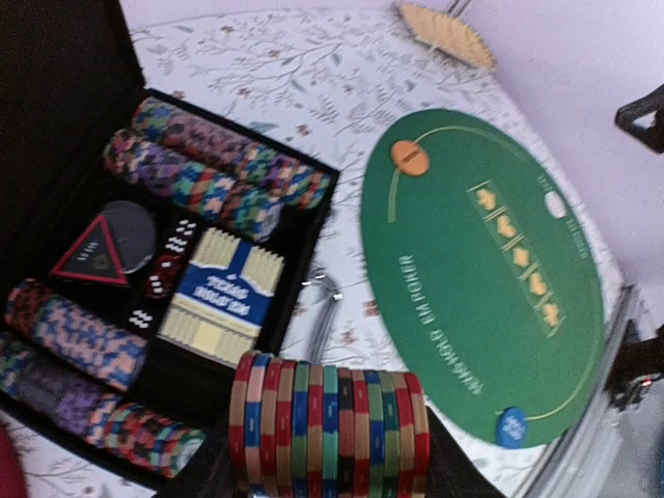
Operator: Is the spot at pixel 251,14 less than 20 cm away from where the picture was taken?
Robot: no
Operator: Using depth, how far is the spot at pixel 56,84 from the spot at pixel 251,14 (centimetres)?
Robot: 33.1
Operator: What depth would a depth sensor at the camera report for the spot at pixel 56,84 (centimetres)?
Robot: 18.6
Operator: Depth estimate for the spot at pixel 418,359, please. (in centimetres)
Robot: 31.2
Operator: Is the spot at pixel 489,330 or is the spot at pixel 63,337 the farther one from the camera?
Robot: spot at pixel 489,330
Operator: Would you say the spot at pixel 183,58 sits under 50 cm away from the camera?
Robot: yes
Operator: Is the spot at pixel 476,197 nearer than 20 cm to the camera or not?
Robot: no
